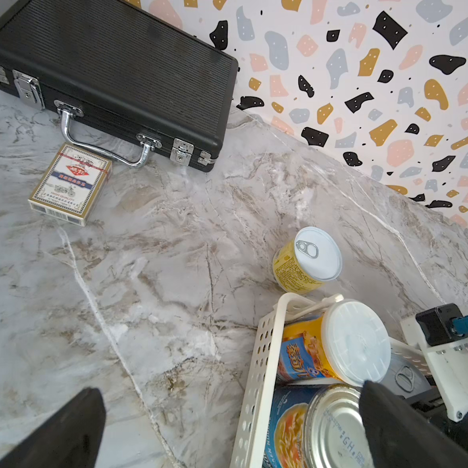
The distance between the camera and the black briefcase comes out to 0.35 m.
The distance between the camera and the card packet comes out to 0.32 m.
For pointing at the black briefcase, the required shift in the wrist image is up.
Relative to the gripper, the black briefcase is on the left.
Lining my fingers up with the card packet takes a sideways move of 0.19 m left.
